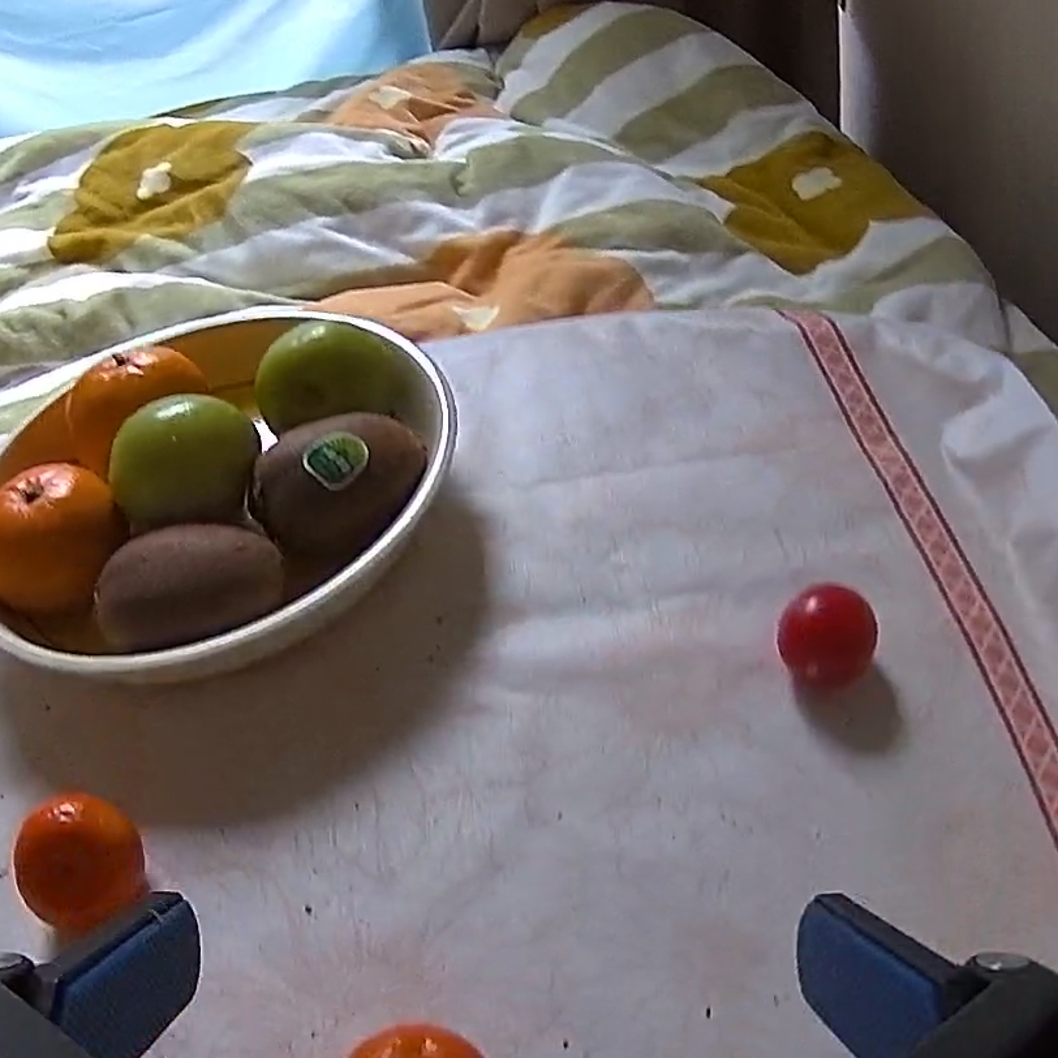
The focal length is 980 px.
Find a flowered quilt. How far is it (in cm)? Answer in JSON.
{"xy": [345, 173], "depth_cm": 84.0}
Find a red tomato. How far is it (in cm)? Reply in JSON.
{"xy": [829, 636], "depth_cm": 28.1}
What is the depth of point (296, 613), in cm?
28.9
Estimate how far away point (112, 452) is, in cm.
32.8
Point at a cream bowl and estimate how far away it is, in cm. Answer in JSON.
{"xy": [405, 530], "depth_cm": 30.5}
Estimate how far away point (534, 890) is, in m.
0.264
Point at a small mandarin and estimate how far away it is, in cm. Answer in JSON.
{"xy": [81, 857], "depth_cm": 25.0}
